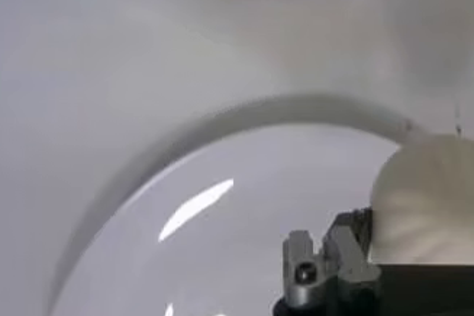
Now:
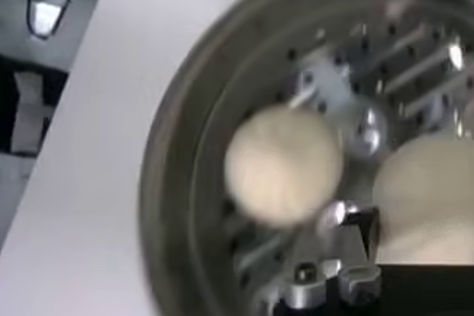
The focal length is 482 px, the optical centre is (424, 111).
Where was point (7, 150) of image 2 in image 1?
out of view
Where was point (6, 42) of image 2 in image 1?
out of view
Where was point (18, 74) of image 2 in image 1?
out of view
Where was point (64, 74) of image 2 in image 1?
out of view
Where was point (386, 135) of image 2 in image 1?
out of view
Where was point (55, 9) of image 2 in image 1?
out of view
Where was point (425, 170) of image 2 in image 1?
moved
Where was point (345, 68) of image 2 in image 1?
out of view
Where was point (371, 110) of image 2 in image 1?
out of view
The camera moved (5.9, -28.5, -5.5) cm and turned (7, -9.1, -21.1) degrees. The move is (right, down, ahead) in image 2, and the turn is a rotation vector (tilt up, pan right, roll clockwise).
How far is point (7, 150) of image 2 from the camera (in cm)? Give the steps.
In image 1: out of view, so can't triangulate
Depth by eye ≈ 87.2 cm
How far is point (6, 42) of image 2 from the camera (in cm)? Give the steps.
In image 1: out of view, so can't triangulate
Depth by eye ≈ 88.9 cm
